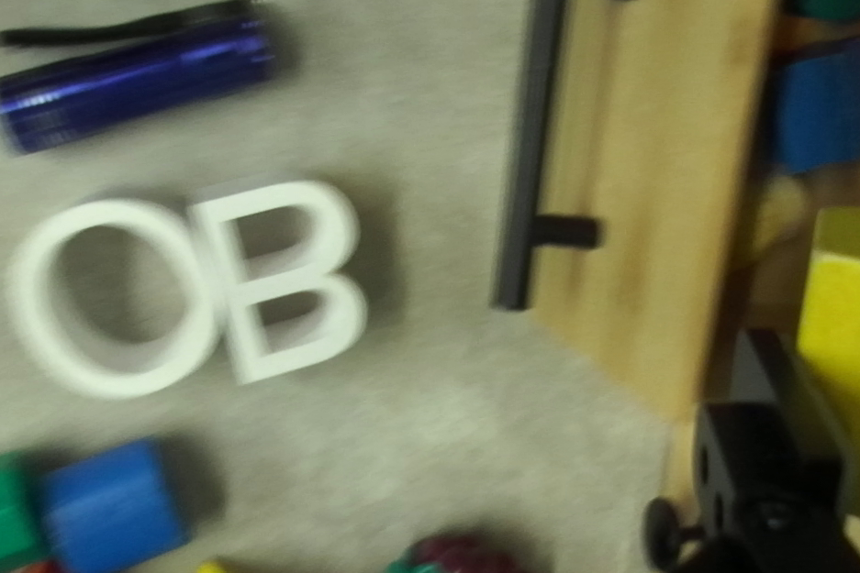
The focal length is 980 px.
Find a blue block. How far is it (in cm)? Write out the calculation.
Position in the image: (112, 520)
Edge pixels: (47, 535), (168, 491)
Span in pixels = √((168 - 47)² + (535 - 491)²) = 129 px
Physical span ≈ 4.3 cm
Distance = focal length · physical span / span in pixels = 980 · 4.3 / 129 = 32.7 cm
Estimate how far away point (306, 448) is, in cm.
39.5
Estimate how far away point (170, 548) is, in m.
0.362
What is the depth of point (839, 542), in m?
0.110
